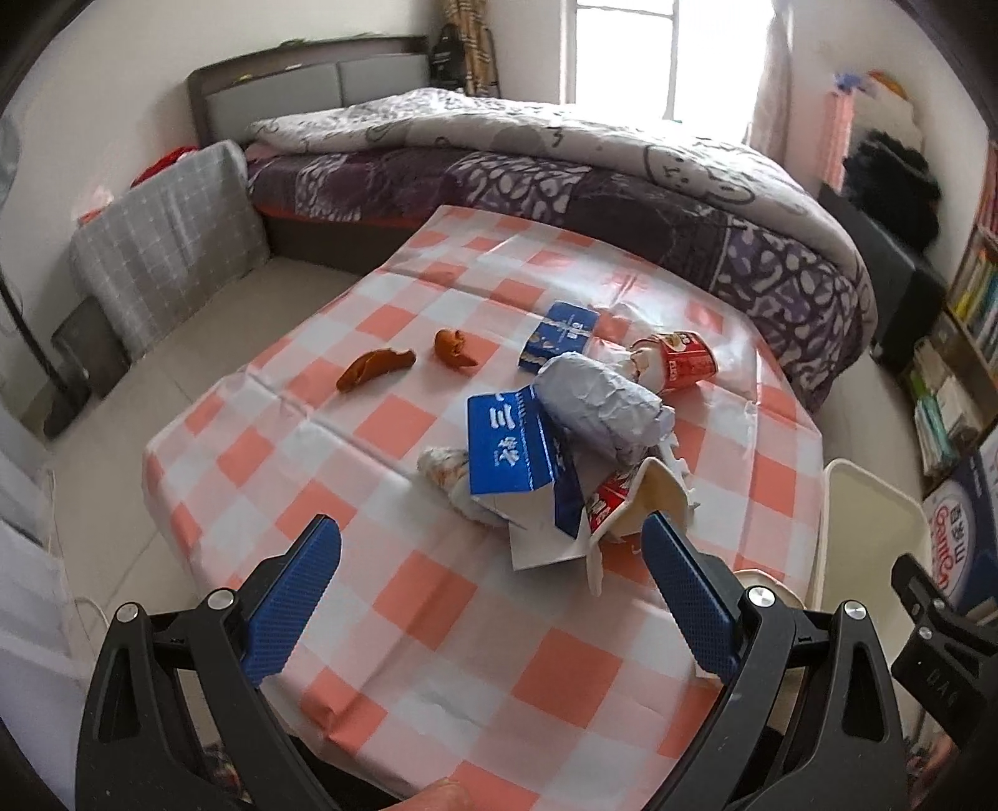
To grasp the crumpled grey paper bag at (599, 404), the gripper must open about 5.5cm.
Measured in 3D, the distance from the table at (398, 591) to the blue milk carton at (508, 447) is 13.3cm.
